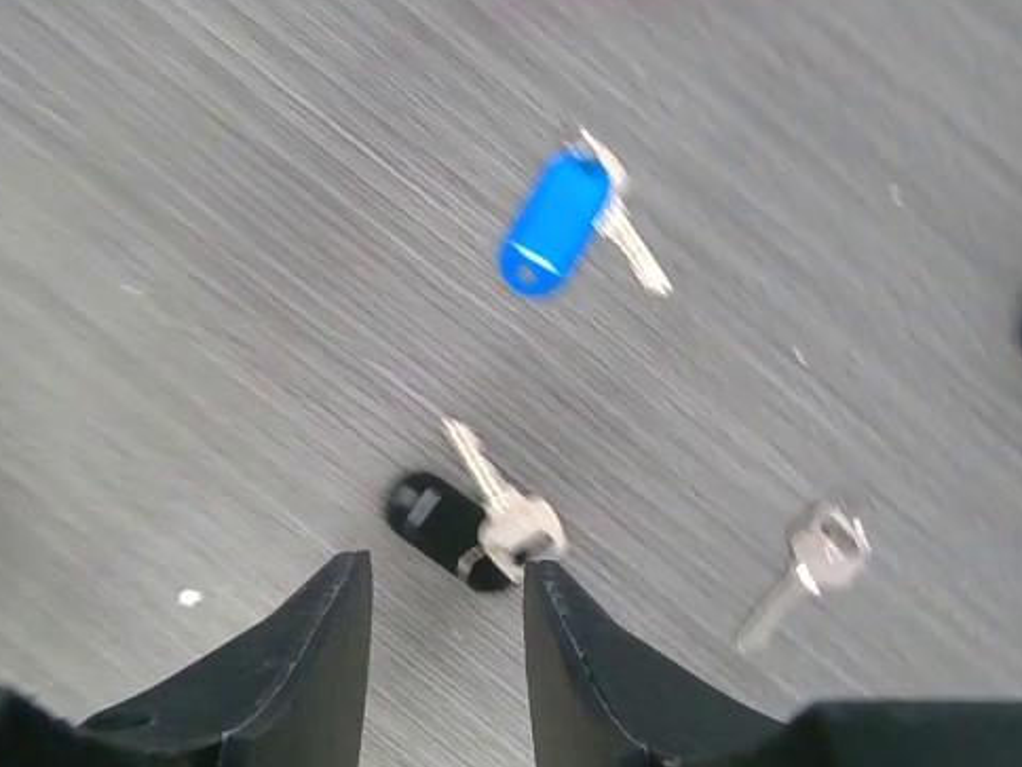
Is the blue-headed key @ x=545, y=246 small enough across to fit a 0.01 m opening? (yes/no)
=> no
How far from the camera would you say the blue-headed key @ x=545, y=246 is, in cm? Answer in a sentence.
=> The distance between the lens and the blue-headed key @ x=545, y=246 is 25.7 cm.
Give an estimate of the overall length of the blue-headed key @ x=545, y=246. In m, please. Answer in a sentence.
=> At its longest, the blue-headed key @ x=545, y=246 measures roughly 0.049 m.
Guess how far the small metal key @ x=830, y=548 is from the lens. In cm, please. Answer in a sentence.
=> Measured from the camera, the small metal key @ x=830, y=548 is 26.0 cm away.
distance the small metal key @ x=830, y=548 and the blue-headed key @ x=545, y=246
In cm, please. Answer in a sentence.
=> distance from the small metal key @ x=830, y=548 to the blue-headed key @ x=545, y=246 is roughly 13.1 cm
